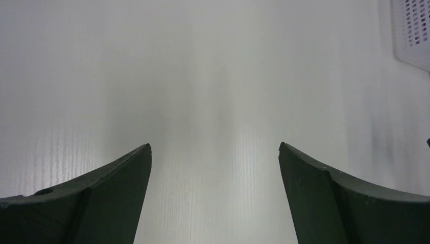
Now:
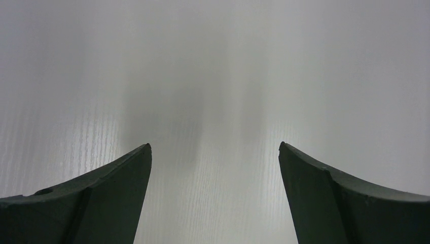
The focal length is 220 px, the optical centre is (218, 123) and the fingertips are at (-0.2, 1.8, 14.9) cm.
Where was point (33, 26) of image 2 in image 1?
out of view
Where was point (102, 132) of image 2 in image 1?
[73, 144]
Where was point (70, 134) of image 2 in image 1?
[40, 148]
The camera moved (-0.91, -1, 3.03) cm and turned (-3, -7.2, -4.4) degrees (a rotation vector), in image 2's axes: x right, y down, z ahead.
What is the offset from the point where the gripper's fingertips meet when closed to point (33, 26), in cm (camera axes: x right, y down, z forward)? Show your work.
In image 1: out of view, so can't triangulate
Depth ≈ 19.2 cm
Right of the camera ≈ -16.4 cm
Down from the camera ≈ -8.5 cm
Offset = (right, down, depth) − fingertips = (-16.4, -8.5, 19.2) − (-0.2, 1.8, 14.9) = (-16.2, -10.3, 4.3) cm
Is that point where the fingertips would close? no
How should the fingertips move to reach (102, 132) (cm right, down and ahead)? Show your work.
In image 1: (73, 144)
Lens distortion: small
Corrected for the turn = (73, 144) rotated by (3, 7.2, 4.4) degrees = (109, 122)
Shift in y = 122 − 132 = -10 px
Pixels from centre = 122 − 123 = -1 px
Depth = (focal length × move down − pixels from centre × move ahead) ÷ shift = (220 × (-1) − (-1) × 3.03) ÷ (-10) = (-220 − (-3.03)) ÷ (-10) = -216.97 ÷ (-10) = 21.7 cm
Right of the camera ≈ -11.6 cm
Down from the camera ≈ 1.0 cm
Offset = (right, down, depth) − fingertips = (-11.6, 1.0, 21.7) − (-0.2, 1.8, 14.9) = (-11.4, -0.8, 6.8) cm
Is that point where the fingertips would close? no
